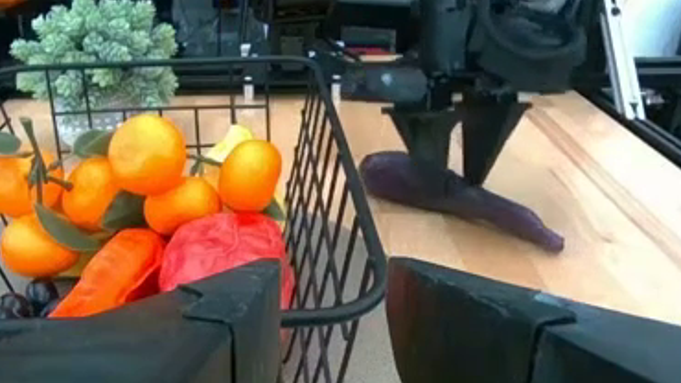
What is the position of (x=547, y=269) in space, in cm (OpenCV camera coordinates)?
(13.9, 5.3, 42.0)

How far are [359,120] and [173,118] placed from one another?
0.20 metres

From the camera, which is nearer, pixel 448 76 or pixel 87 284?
pixel 87 284

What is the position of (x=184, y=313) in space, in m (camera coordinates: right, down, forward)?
(-0.018, 0.014, 0.067)

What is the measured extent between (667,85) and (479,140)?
0.39m

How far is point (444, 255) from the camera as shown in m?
0.44

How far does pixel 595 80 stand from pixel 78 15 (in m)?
0.58

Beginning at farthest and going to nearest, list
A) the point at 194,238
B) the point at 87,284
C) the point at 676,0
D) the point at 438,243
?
the point at 676,0, the point at 438,243, the point at 194,238, the point at 87,284

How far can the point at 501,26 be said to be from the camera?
386 millimetres

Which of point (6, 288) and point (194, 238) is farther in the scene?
point (6, 288)

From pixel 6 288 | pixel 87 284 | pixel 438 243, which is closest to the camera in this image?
pixel 87 284

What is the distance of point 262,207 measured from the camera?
340 mm

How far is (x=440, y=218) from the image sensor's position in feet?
1.59

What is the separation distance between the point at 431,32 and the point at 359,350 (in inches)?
8.44

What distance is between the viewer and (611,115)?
0.70m

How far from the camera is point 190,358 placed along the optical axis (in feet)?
0.17

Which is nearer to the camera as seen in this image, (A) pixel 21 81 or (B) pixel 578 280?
(B) pixel 578 280

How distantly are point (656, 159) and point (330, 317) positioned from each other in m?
0.52

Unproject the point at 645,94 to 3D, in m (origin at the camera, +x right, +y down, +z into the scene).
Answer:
(0.352, -0.113, 0.726)

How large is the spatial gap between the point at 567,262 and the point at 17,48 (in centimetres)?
48.6

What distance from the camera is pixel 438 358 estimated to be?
88mm

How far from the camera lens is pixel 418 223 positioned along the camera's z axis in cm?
47.4

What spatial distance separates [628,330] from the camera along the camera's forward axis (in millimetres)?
66
